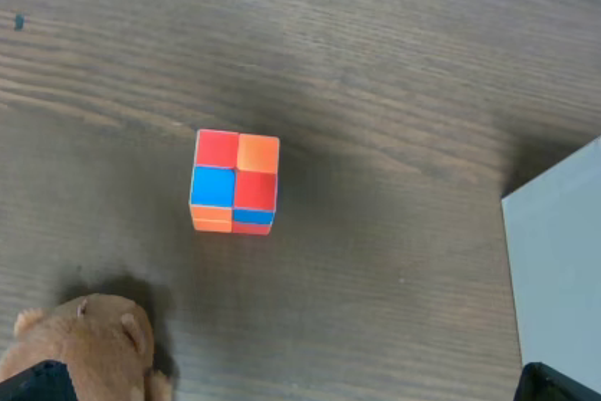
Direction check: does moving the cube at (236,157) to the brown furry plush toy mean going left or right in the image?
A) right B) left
B)
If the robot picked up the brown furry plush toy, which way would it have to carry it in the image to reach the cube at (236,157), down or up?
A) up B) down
A)
